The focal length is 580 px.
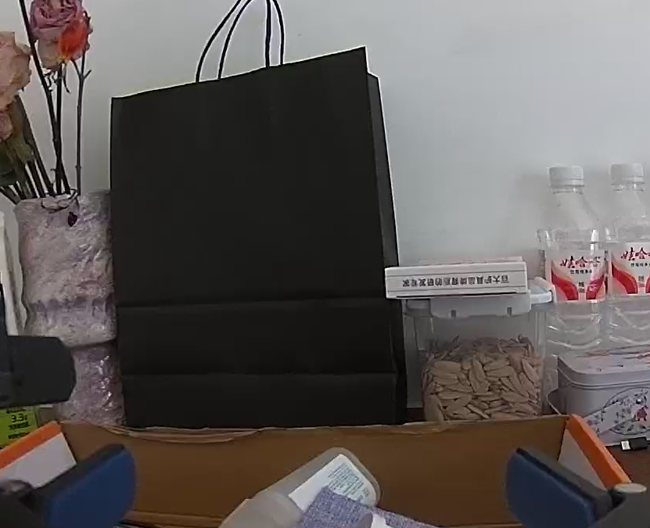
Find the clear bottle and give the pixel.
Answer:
(291, 512)

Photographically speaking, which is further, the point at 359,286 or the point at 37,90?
the point at 37,90

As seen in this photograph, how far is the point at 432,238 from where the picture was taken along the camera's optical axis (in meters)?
0.559

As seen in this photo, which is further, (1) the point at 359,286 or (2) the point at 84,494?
(1) the point at 359,286

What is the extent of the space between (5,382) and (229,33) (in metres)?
0.542

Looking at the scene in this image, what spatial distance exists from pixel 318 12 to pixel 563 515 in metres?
0.568

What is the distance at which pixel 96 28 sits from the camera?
624mm

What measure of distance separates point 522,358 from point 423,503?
16.8 centimetres

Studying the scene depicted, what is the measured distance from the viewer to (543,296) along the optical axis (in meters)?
0.424

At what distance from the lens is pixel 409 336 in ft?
1.635

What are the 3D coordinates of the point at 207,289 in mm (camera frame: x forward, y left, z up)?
(495, 101, -22)

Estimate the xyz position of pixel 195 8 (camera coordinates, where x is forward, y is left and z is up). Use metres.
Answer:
(0.596, 0.142, 0.287)

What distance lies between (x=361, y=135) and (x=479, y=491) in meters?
0.277

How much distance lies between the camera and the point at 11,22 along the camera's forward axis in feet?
2.135

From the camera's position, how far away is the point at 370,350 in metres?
0.461

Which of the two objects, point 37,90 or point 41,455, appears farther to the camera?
point 37,90

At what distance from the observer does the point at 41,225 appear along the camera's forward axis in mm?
509

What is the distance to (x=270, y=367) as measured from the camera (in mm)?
484
